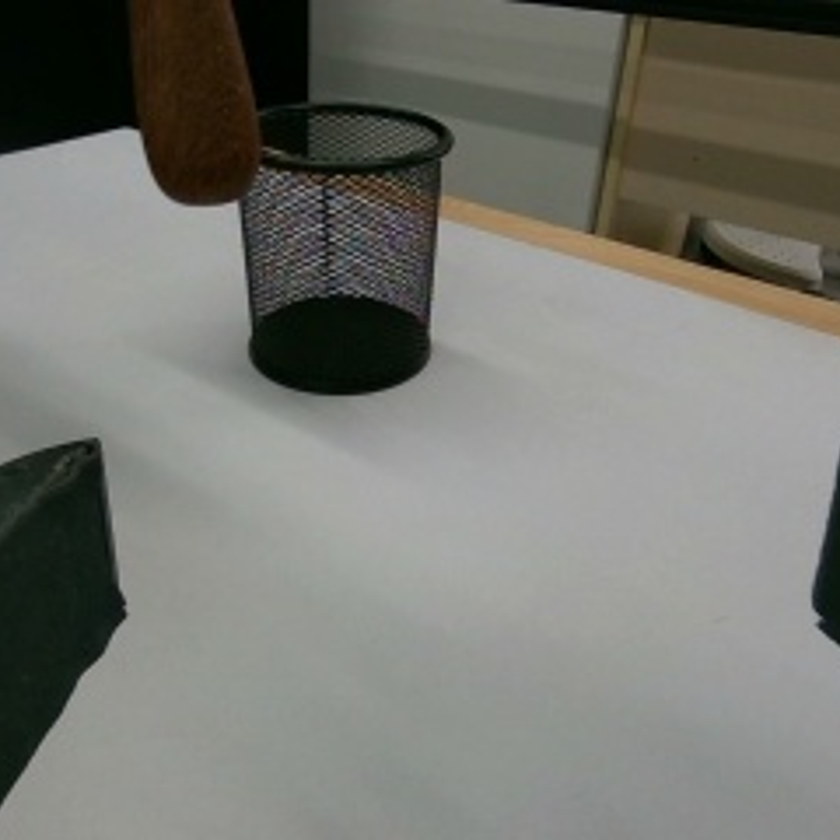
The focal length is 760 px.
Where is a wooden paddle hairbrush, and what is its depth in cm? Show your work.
Pixel: (194, 96)
Endpoints: (136, 106), (255, 95)
Size in pixels = √((255 − 136)² + (106 − 95)²) = 120 px
Actual size ≈ 2.9 cm
Depth = focal length × actual size / size in pixels = 760 × 2.9 / 120 = 18.4 cm
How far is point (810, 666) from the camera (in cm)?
21.2
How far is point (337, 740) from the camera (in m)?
0.19
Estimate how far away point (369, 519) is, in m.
0.26
